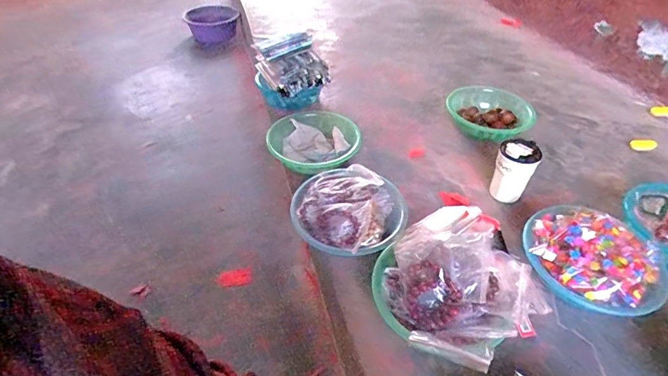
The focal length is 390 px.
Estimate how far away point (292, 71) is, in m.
1.119
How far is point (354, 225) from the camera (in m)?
0.791
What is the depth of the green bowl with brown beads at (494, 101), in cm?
112.8
